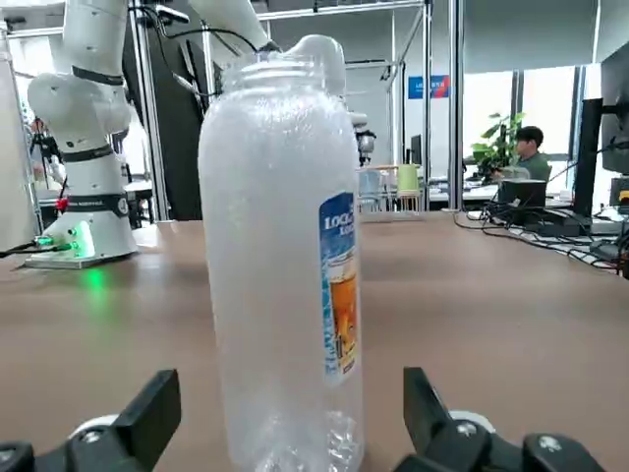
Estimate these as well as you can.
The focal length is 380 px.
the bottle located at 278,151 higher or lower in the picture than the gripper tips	higher
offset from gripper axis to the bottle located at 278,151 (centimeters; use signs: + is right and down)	(-0.9, -9.2)
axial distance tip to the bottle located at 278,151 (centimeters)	3.5
